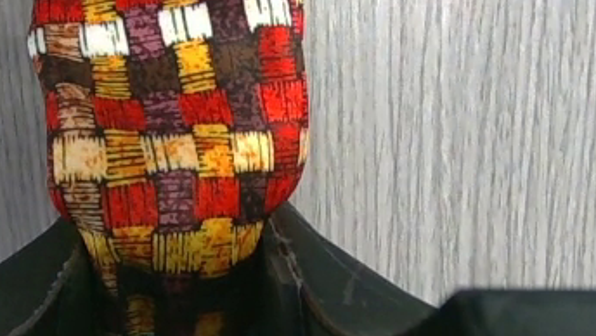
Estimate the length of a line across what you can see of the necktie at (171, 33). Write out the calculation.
Actual size ≈ 4.3 cm
Opposite edges: (30, 48), (301, 21)
Size in the image = √((301 - 30)² + (48 - 21)²) = 272 px
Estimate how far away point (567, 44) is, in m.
0.150
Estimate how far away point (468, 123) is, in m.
0.153
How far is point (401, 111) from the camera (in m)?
0.151
